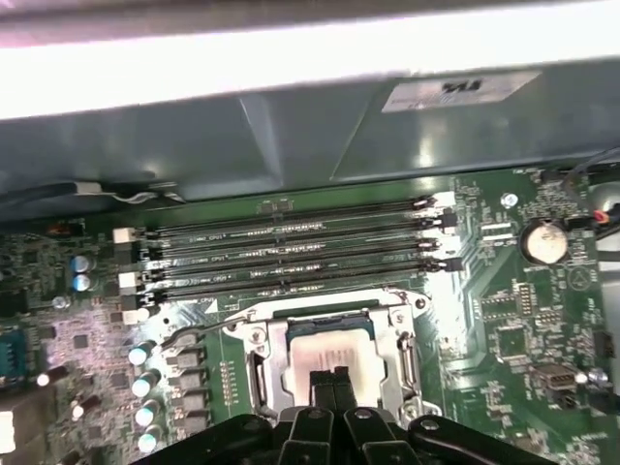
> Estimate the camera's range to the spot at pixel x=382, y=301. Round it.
around 19 cm
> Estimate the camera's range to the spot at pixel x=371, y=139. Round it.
around 12 cm
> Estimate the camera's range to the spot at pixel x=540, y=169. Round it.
around 20 cm
